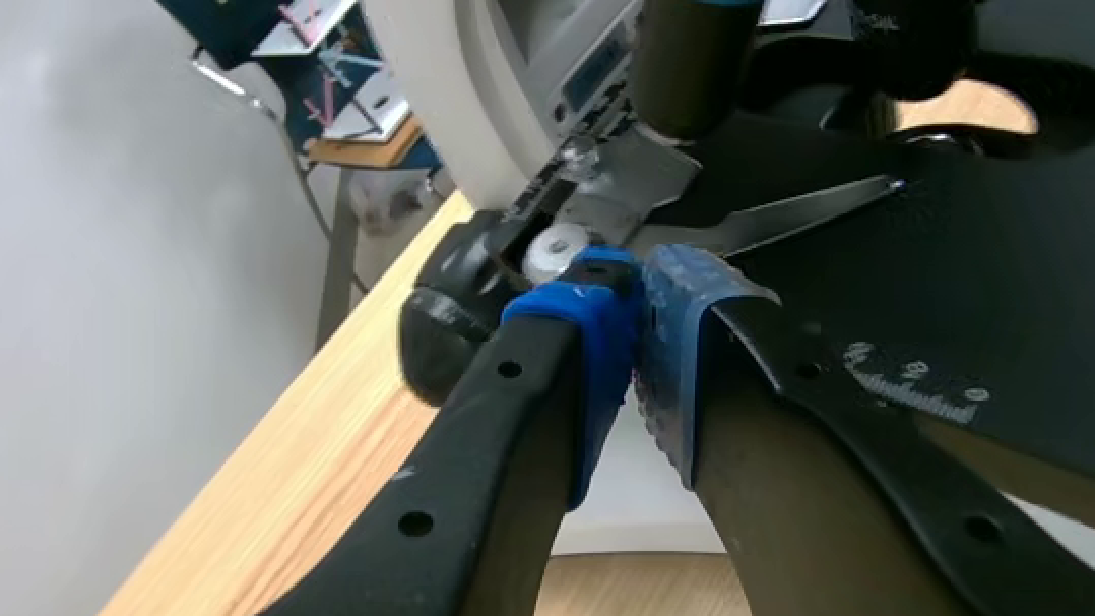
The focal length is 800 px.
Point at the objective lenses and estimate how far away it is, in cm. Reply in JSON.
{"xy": [693, 55], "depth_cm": 14.2}
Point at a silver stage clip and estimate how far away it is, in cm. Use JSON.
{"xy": [805, 210], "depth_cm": 15.6}
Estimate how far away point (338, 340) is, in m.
0.48
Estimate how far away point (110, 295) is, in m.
1.16
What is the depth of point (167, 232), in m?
1.23
